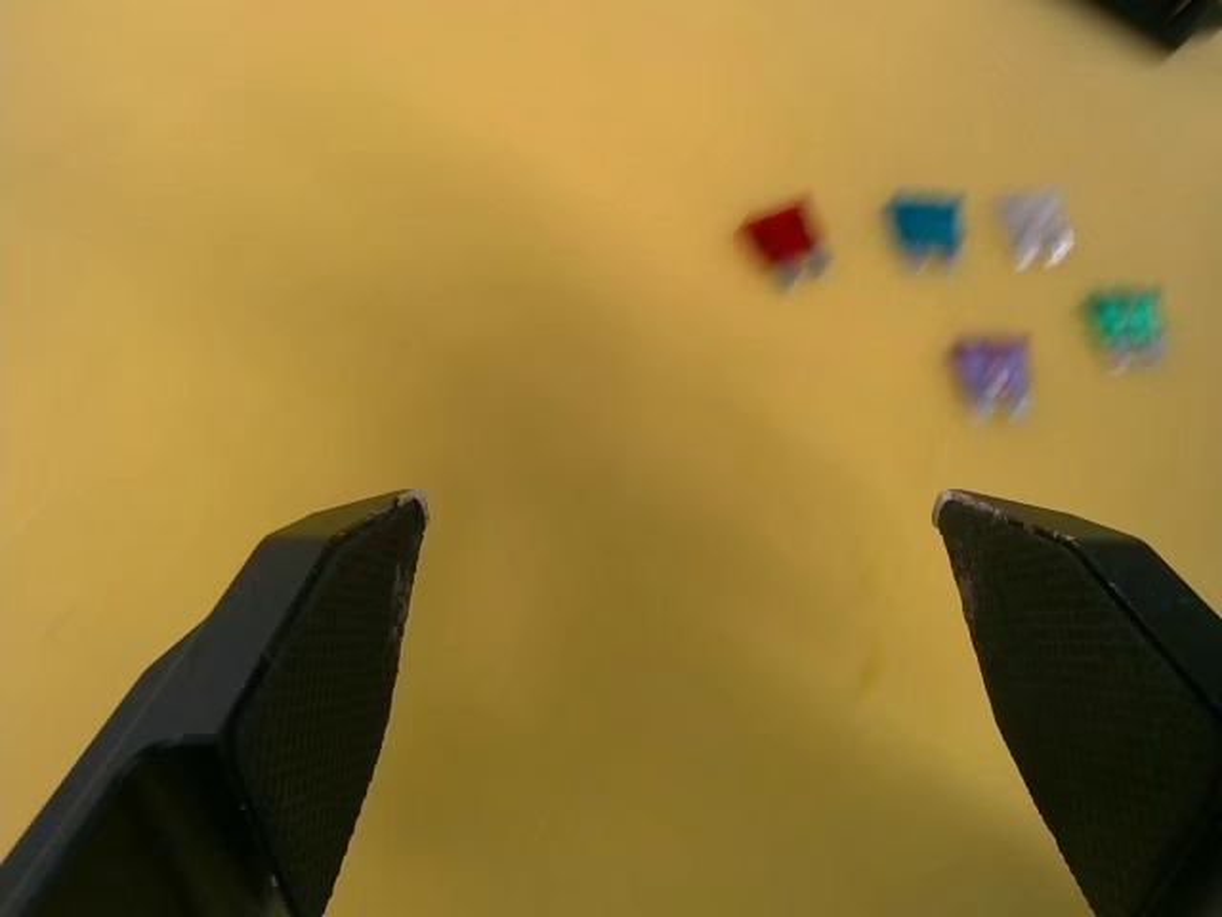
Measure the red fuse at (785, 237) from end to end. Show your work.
Real span ≈ 1.7 cm
Endpoints: (770, 214), (810, 274)
Span in pixels = √((810 − 770)² + (274 − 214)²) = 72 px
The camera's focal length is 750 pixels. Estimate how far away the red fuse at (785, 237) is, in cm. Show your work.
Depth = focal length × real span ÷ span in pixels = 750 × 1.7 ÷ 72 = 17.7 cm
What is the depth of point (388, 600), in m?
0.088
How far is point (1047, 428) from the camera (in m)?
0.162
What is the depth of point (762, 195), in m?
0.174
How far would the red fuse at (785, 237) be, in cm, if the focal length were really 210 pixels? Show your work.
Depth = focal length × real span ÷ span in pixels = 210 × 1.7 ÷ 72 = 5.0 cm
